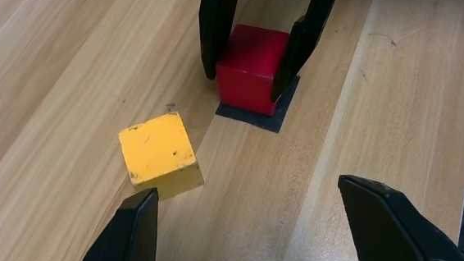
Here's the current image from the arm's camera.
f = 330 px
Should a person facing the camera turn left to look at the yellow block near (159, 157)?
no
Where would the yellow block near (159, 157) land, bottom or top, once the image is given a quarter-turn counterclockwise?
bottom
